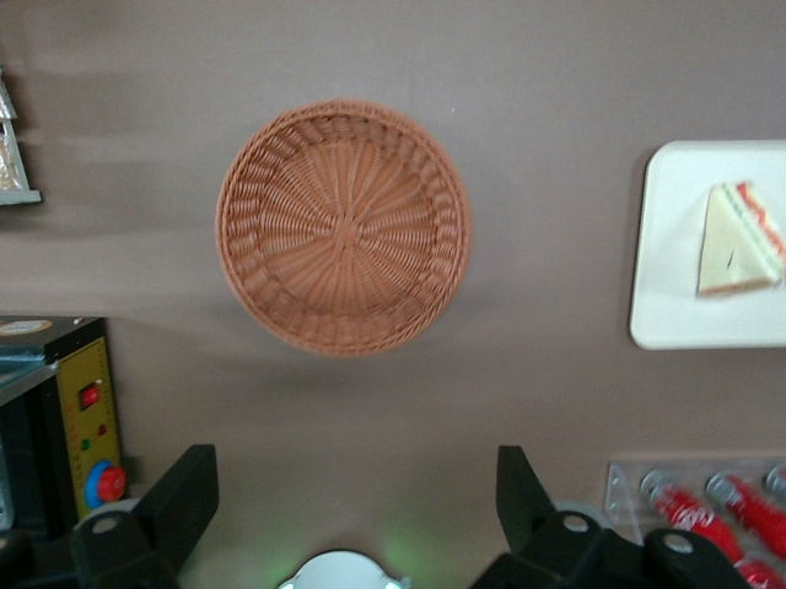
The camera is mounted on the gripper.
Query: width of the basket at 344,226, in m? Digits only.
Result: 0.291
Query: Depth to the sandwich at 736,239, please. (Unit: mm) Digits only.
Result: 614
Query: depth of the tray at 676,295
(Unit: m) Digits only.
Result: 0.629
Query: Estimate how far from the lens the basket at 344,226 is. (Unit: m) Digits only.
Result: 0.590
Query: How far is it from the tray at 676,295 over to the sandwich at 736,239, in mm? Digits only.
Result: 101
